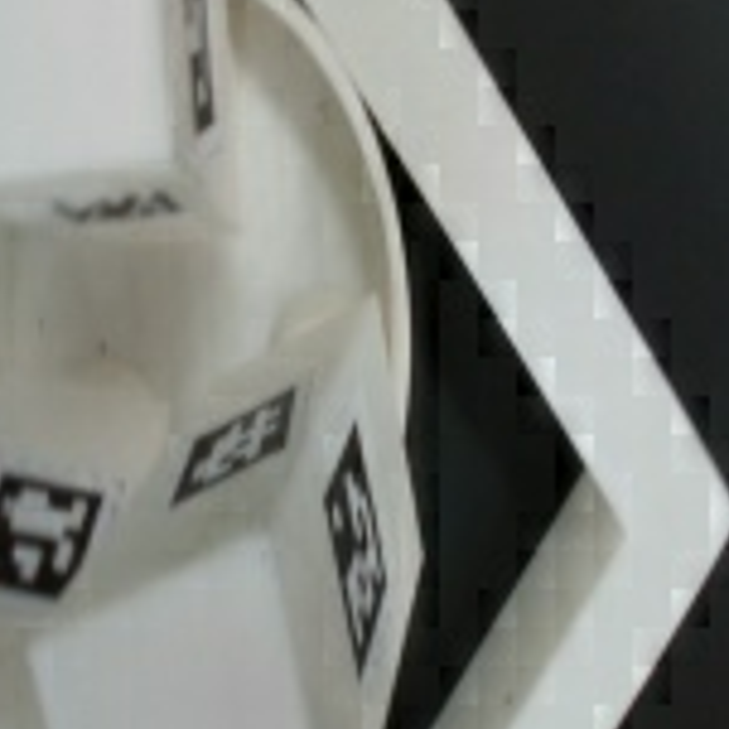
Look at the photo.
In this image, the depth of the surface at column 369, row 200 is roughly 18.2 centimetres.
The surface at column 683, row 702 lies at a distance from the surface at column 79, row 692 of about 18.4 centimetres.
From the viewpoint of this photo, the surface at column 668, row 523 is 18.4 centimetres away.
The photo places the surface at column 65, row 152 at a depth of 10.5 centimetres.
